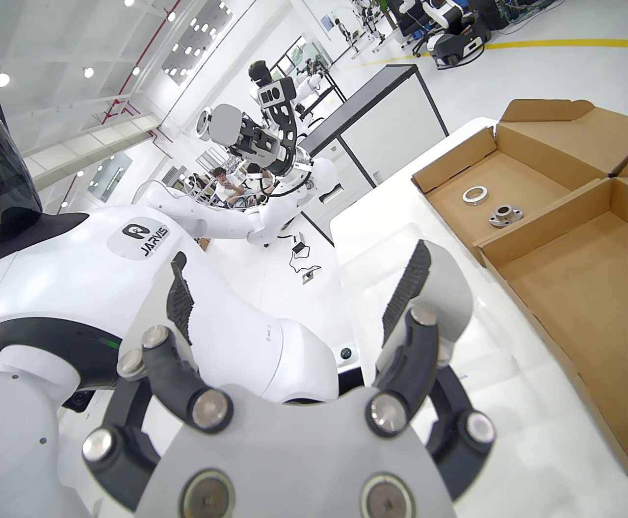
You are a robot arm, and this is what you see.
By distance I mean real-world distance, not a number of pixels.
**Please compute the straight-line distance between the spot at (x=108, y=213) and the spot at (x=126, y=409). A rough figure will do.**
Approx. 40 cm.

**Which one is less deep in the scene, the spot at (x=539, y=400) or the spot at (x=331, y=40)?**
The spot at (x=539, y=400).

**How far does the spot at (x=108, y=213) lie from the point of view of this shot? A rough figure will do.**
Approx. 35 cm.

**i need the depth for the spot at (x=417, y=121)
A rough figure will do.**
Approx. 95 cm.

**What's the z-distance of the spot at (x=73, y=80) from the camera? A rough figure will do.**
Approx. 352 cm.

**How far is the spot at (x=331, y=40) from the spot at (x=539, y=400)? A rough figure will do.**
Approx. 578 cm.

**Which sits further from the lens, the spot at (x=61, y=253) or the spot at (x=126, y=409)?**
The spot at (x=61, y=253).

